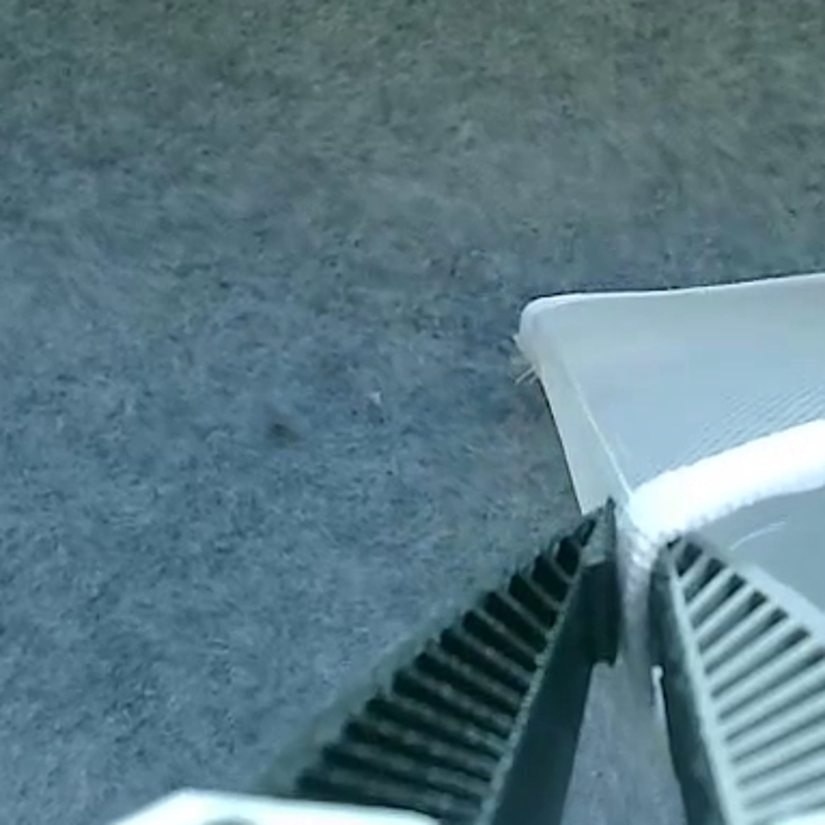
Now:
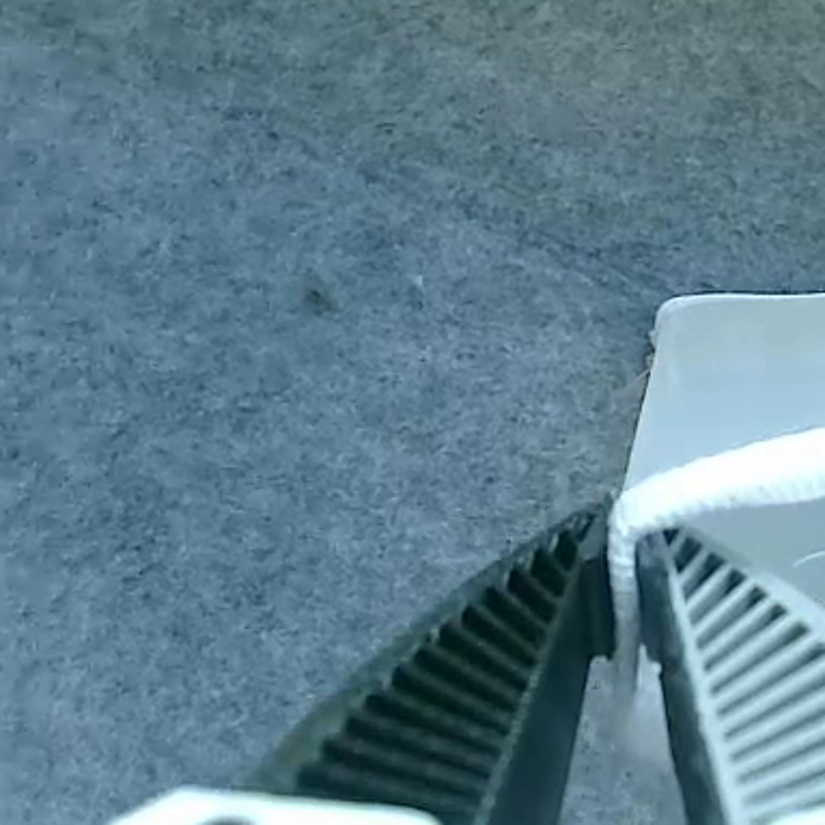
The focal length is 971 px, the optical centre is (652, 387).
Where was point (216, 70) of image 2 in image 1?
[164, 233]
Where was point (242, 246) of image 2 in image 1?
[202, 393]
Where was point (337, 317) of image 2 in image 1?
[301, 445]
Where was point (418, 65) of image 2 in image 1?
[354, 198]
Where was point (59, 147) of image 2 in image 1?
[23, 330]
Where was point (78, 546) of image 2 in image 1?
[69, 713]
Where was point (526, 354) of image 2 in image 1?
[488, 450]
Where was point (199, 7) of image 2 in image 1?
[144, 180]
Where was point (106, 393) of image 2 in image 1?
[85, 556]
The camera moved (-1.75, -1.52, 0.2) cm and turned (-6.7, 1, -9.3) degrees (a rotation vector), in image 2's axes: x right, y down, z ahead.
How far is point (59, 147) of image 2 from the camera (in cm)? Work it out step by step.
Match in image 1: (23, 330)
Lens distortion: small
With the camera's turn undone = (23, 330) rotated by (6.7, -1, 9.3) degrees = (13, 108)
Shift in x = 13 - 59 = -46 px
Pixels from centre = 13 - 652 = -639 px
Depth = (focal length · move right - pixels from centre · move ahead) / shift = (971 · (-1.75) - (-639) · 0.2) / (-46) = (-1699.25 - (-127.8)) / (-46) = -1571.45 / (-46) = 34.2 cm
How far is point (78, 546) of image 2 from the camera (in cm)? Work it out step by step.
Match in image 1: (69, 713)
Lens distortion: small
With the camera's turn undone = (69, 713) rotated by (6.7, -1, 9.3) degrees = (26, 497)
Shift in x = 26 - 78 = -52 px
Pixels from centre = 26 - 652 = -626 px
Depth = (focal length · move right - pixels from centre · move ahead) / shift = (971 · (-1.75) - (-626) · 0.2) / (-52) = (-1699.25 - (-125.2)) / (-52) = -1574.05 / (-52) = 30.3 cm
